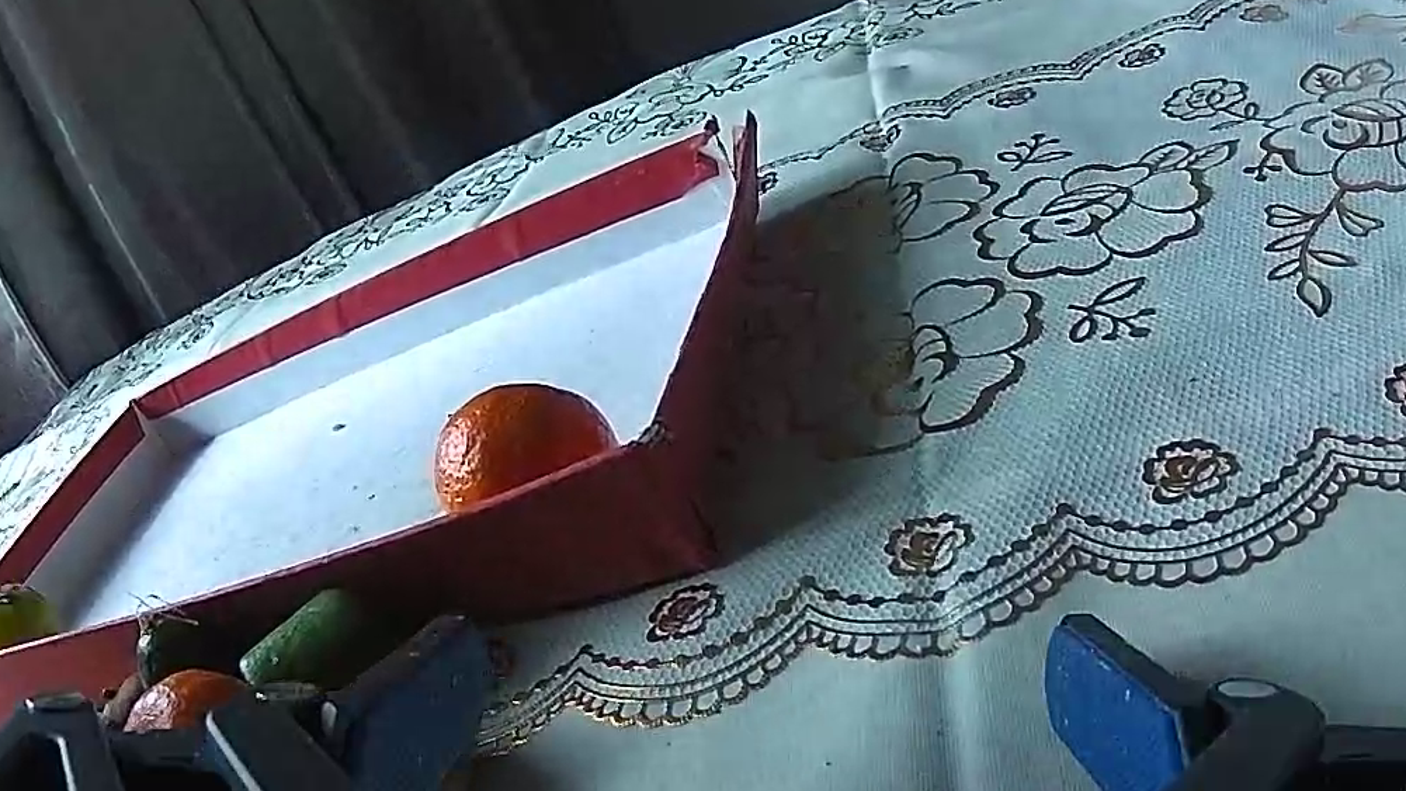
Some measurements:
### Report the point-to-point distance between the shallow red box at (226,500) and the green fruit at (16,614). (Unit: cm)
Around 9.8 cm.

### From the image, estimate how long the tangerine at (507,437) really is. (Unit: cm)
It comes to about 3.9 cm.

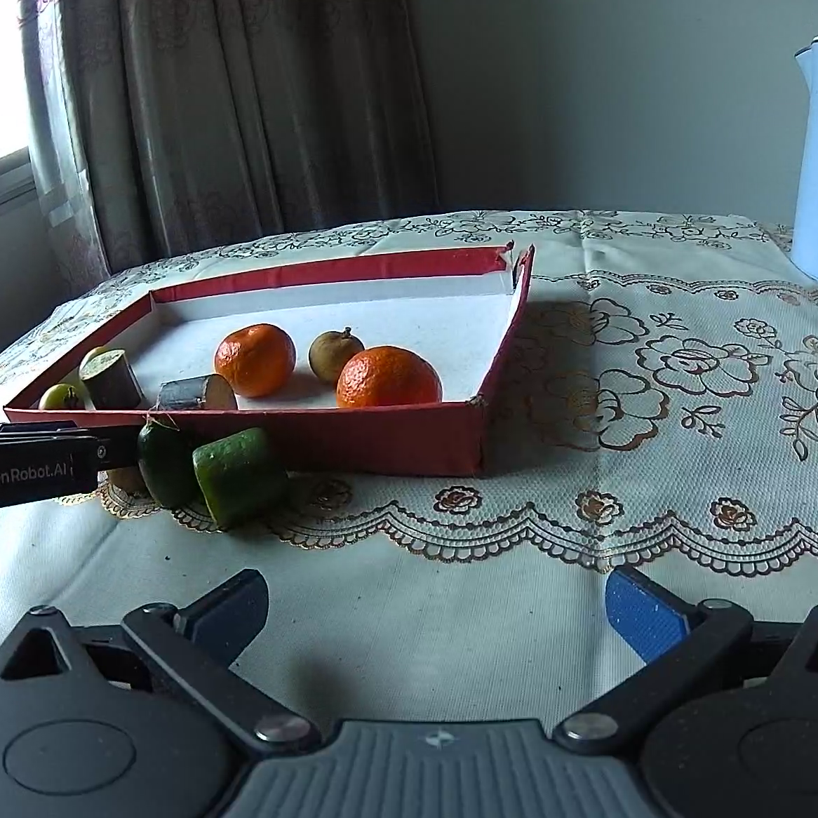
### Report the point-to-point distance between the red box at (448,305) and the tangerine at (386,374). (Unit: cm)
Around 15.6 cm.

